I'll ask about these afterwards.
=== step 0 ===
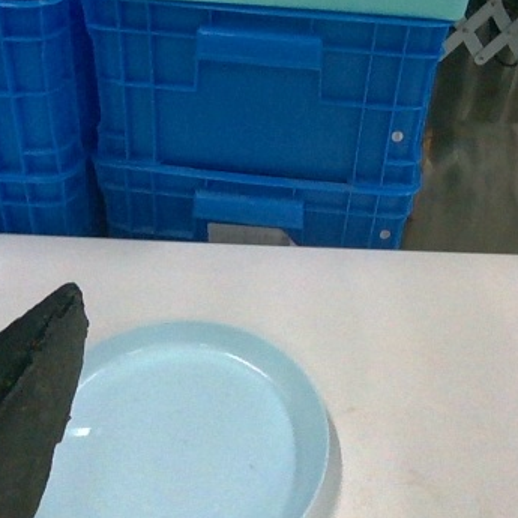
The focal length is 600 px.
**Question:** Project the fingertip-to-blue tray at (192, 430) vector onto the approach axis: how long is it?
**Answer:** ~16.6 centimetres

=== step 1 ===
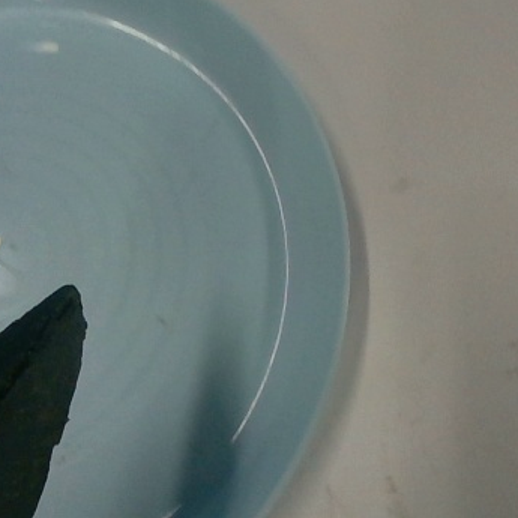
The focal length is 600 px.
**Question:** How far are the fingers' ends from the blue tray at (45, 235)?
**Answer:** ~9.5 centimetres

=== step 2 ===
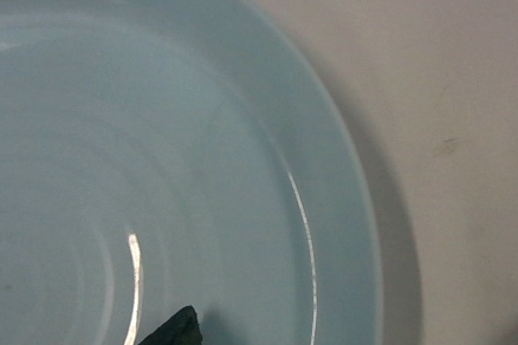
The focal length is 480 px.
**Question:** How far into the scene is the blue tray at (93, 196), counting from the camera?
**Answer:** ~11.5 centimetres

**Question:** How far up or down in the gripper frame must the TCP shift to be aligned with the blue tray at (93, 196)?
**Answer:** 1.7 centimetres up

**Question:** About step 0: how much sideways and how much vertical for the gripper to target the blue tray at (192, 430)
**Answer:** 6.4 centimetres left, 25.8 centimetres down

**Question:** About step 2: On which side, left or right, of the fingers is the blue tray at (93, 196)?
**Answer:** Left

